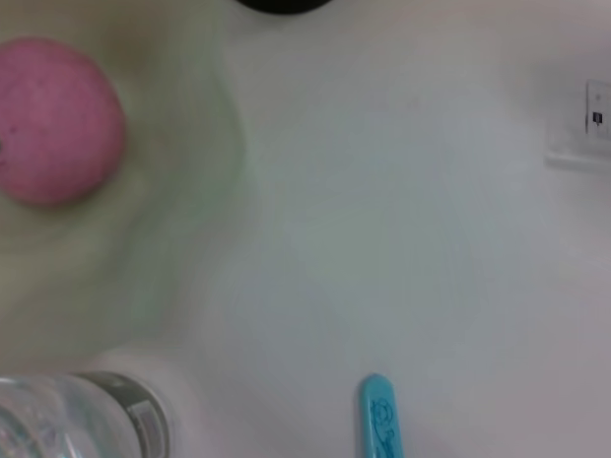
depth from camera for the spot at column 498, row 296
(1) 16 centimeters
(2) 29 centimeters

(2)

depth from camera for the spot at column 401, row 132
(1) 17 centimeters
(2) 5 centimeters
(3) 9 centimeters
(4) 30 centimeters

(4)

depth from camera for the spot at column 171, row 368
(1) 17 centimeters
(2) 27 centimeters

(2)

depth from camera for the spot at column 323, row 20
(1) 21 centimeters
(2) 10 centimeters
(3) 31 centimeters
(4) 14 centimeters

(3)

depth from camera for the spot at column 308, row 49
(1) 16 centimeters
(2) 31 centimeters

(2)

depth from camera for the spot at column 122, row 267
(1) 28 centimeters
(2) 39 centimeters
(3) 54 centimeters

(1)

